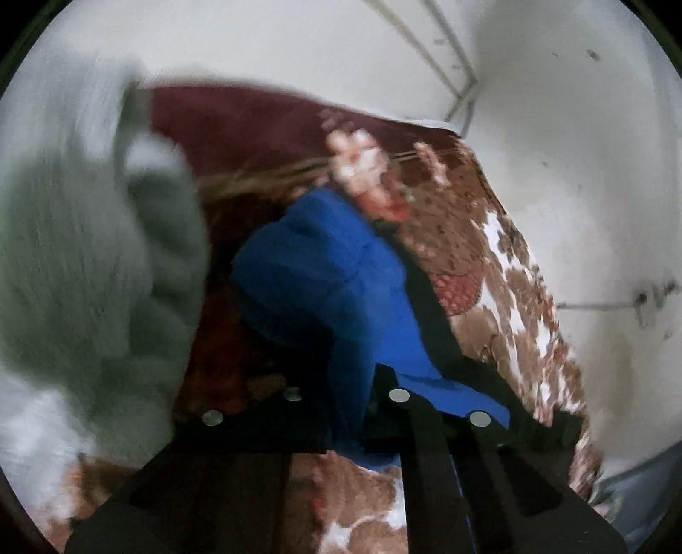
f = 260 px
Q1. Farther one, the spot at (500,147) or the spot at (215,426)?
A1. The spot at (500,147)

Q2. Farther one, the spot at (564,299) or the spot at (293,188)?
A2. The spot at (564,299)

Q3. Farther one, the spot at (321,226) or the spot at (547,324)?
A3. The spot at (547,324)

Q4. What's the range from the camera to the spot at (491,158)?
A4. 692 millimetres

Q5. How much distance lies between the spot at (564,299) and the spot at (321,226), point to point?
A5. 965 millimetres

